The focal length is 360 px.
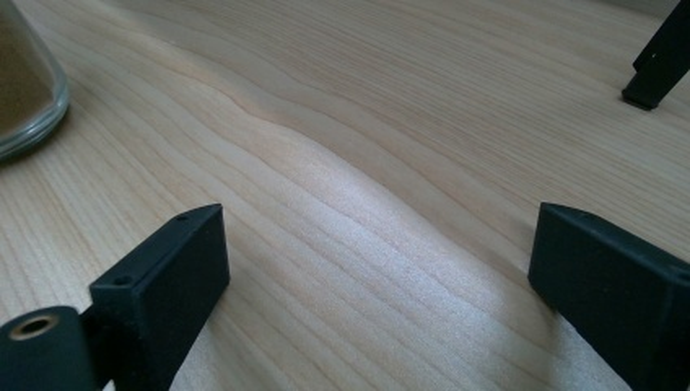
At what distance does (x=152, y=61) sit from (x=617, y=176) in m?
0.199

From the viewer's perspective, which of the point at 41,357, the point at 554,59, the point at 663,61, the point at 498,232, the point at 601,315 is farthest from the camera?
the point at 554,59

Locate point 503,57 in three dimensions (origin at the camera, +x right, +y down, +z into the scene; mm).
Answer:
(76, -66, 168)

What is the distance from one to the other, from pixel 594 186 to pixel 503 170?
31 mm

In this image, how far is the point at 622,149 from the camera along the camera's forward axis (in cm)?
13.3

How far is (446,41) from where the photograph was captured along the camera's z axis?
17.6 cm

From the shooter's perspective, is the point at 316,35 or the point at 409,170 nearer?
the point at 409,170

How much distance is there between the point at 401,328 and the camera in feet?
0.304

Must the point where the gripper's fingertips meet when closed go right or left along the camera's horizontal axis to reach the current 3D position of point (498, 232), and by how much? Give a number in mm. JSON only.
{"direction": "right", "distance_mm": 40}

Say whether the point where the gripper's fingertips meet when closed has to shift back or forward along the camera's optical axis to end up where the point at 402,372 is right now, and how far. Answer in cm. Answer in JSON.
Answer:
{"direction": "back", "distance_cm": 2.6}

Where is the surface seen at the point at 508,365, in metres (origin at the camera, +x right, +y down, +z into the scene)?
(0.041, 0.042, 0.087)

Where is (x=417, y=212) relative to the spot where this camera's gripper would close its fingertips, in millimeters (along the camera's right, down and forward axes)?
(15, -1, 2)

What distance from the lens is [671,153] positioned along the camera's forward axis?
0.132 meters

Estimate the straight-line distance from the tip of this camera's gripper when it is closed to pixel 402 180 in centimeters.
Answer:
1.9

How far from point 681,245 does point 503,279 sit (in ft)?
0.195

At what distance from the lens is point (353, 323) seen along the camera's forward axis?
0.306 ft

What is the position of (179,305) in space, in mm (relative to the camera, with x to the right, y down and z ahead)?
(-30, 20, 64)

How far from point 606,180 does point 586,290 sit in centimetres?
7.3

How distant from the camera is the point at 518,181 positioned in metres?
0.123

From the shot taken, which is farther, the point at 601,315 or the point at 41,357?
the point at 601,315

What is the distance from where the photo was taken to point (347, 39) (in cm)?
17.6

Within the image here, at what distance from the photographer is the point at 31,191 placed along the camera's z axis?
118 mm

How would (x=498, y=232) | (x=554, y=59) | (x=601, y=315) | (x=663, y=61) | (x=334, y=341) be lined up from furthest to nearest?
1. (x=554, y=59)
2. (x=663, y=61)
3. (x=498, y=232)
4. (x=334, y=341)
5. (x=601, y=315)

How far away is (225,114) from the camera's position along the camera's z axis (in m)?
0.142

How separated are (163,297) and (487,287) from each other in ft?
0.269

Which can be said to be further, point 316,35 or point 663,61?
point 316,35

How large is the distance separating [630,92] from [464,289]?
0.121 m
